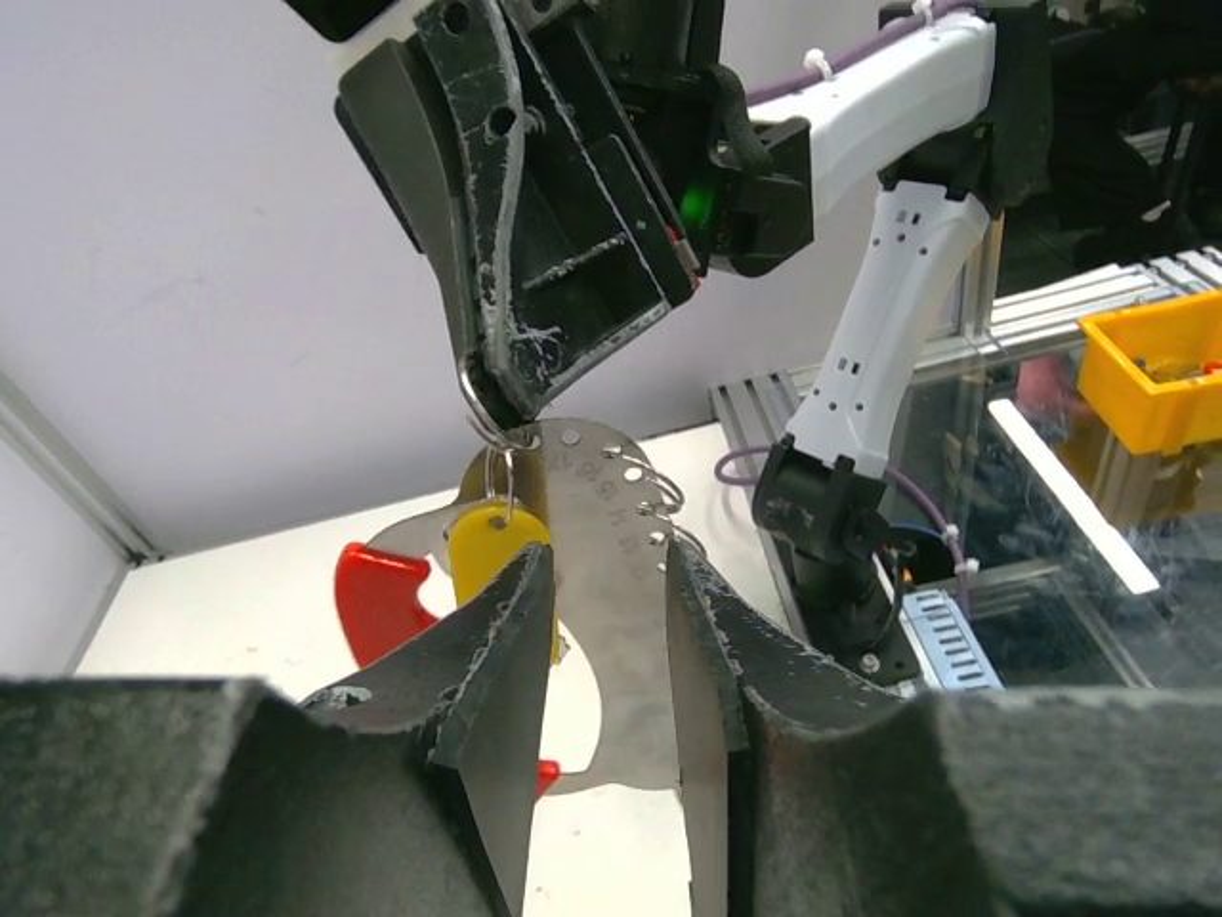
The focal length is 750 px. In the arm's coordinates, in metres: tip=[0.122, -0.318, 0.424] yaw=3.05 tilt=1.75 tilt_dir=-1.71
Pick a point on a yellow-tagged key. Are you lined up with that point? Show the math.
Yellow-tagged key: pixel (485, 539)
Going straight down, the gripper lands at: (628, 599)
Gap right in the picture ~ -0.025 m
Gap up in the picture ~ 0.005 m
Picture right, in the arm's axes = (cos(yaw), sin(yaw)) = (cos(3.05), sin(3.05)) = (-0.996, 0.091)
Picture up, in the arm's axes = (-sin(yaw), cos(yaw)) = (-0.091, -0.996)
Move = gap right * picture right + gap up * picture up = -0.025 * (-0.996, 0.091) + 0.005 * (-0.091, -0.996) = (0.024, -0.007) m
Goal = tip + move = (0.122, -0.318) + (0.024, -0.007) = (0.146, -0.325) m
Length of the move = sqrt(0.024**2 + (-0.007)**2) = 0.025 m
Lined up (within 0.02 m)? 0.025 >= 0.02, so no
